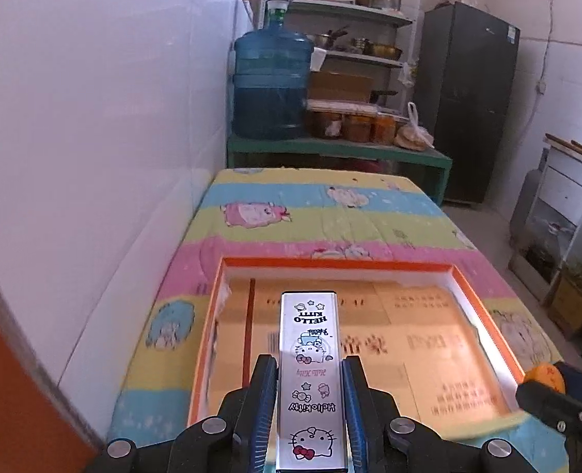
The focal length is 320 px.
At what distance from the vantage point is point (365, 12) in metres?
1.714

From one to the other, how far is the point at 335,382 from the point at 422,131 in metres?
1.182

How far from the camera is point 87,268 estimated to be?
0.212m

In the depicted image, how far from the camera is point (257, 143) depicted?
103.3cm

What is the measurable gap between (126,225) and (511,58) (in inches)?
96.78

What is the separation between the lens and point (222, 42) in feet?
2.456

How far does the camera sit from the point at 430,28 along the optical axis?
1.727 m

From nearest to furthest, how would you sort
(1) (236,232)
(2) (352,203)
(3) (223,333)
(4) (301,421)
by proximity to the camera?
(4) (301,421) → (3) (223,333) → (1) (236,232) → (2) (352,203)

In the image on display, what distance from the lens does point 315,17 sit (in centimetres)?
192.2

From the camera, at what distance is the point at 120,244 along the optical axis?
27.6 cm

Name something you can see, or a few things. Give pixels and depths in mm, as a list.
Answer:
- orange-rimmed box (338,266): 383 mm
- cartoon-print cloth (317,207): 590 mm
- white rectangular Hello Kitty case (312,383): 110 mm

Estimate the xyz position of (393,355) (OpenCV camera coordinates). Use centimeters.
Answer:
(10.0, 11.4, 28.4)

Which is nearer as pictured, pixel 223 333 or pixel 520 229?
pixel 223 333

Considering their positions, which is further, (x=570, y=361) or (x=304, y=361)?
(x=570, y=361)

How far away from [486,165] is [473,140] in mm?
237

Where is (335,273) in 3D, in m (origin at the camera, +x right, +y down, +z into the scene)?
(0.055, 0.045, 0.386)

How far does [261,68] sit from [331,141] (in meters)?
0.354

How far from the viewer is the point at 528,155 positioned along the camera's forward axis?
176.5cm
